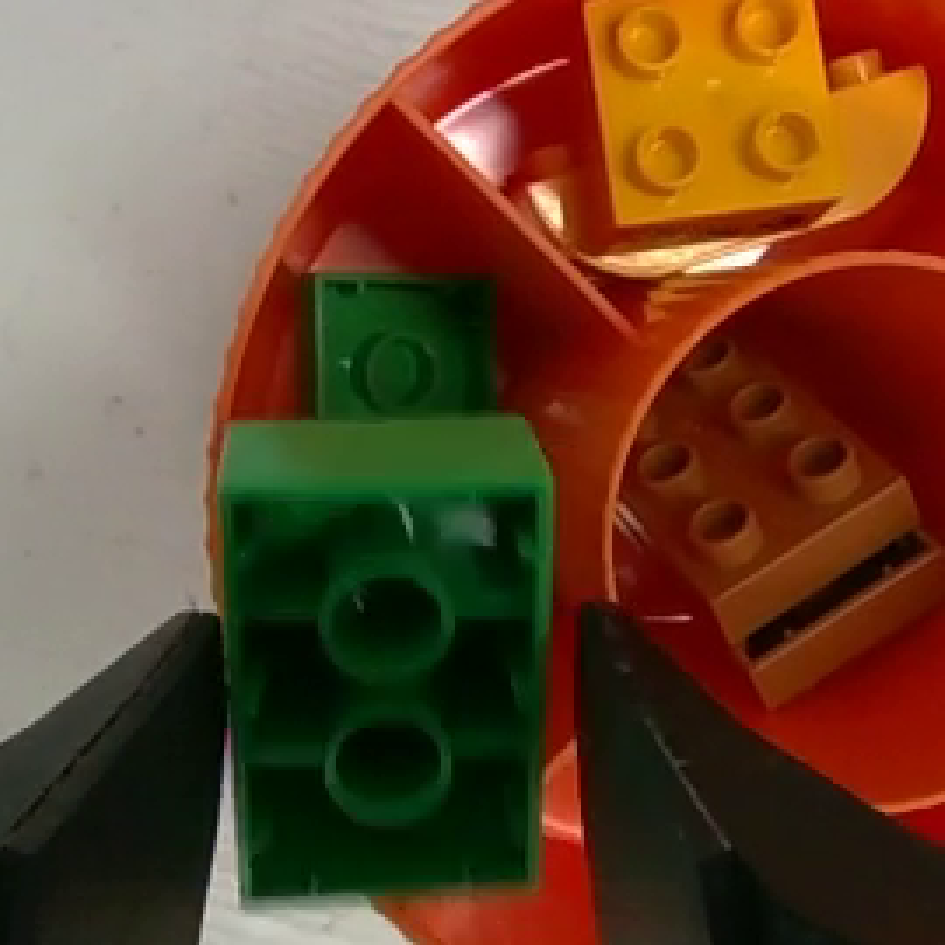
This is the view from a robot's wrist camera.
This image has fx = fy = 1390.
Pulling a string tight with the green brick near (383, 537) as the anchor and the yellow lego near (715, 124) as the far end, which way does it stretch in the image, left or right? Right
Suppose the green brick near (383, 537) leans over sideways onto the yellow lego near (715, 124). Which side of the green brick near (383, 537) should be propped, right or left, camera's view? Right
